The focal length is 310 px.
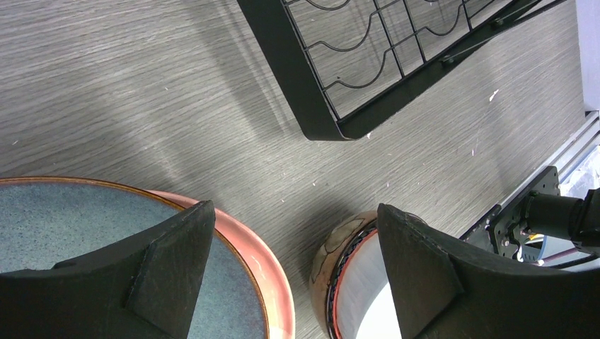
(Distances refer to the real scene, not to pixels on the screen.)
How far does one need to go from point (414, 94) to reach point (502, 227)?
1.014ft

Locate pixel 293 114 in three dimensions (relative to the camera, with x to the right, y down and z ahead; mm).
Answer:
(-6, -49, 268)

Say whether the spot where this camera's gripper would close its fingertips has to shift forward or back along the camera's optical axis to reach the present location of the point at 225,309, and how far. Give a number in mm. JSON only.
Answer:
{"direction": "forward", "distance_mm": 28}

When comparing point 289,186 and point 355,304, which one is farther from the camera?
point 289,186

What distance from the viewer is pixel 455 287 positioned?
74mm

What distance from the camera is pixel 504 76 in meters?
0.429

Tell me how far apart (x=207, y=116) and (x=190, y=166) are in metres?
0.040

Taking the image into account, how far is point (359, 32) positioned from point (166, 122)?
187mm

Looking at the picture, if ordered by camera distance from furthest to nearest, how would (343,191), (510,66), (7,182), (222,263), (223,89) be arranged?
(510,66)
(343,191)
(223,89)
(222,263)
(7,182)

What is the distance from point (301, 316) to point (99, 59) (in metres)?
0.266

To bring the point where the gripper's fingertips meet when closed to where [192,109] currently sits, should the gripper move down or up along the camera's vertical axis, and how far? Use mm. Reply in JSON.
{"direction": "up", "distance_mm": 63}

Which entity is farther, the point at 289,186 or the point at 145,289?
the point at 289,186

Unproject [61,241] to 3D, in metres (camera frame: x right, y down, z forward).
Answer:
(-0.110, 0.033, 0.139)

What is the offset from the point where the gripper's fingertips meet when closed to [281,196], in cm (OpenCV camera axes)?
(-1.3, 0.5, 12.0)

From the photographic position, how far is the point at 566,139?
54.6 centimetres

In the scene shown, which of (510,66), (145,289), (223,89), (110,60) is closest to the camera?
(145,289)

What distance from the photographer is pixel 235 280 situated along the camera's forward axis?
17.3 centimetres

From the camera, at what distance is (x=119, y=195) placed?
143 millimetres

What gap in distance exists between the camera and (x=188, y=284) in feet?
0.374

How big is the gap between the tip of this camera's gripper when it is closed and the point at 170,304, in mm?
69

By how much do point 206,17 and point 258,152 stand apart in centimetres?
11.0

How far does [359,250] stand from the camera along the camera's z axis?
8.92 inches

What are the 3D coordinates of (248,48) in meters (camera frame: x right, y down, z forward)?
(-0.041, -0.098, 0.244)

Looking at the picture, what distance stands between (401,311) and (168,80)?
0.205 meters

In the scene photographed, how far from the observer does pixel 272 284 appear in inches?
8.15

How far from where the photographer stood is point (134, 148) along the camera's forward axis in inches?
8.26

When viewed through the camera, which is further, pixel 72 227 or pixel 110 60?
pixel 110 60
